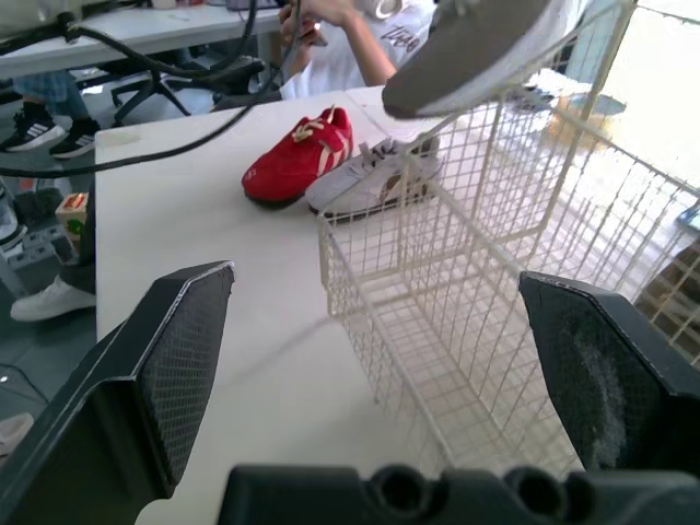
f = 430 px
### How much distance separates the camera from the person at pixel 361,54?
861 millimetres.

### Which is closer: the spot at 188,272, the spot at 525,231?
The spot at 188,272.

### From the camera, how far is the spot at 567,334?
79 millimetres.

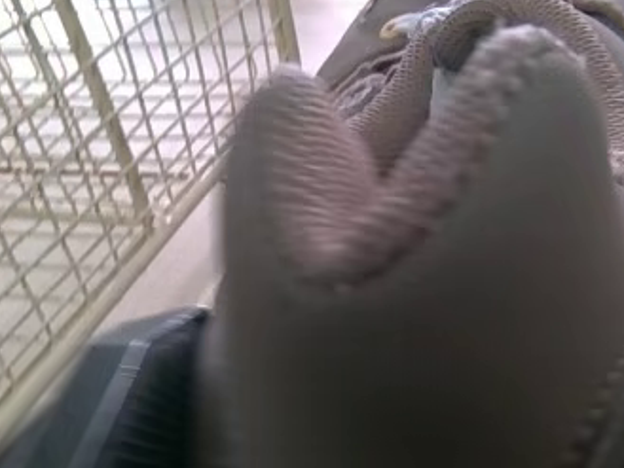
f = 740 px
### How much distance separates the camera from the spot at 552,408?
61 millimetres.

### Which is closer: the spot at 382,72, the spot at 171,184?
The spot at 382,72.

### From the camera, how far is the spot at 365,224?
65 millimetres.

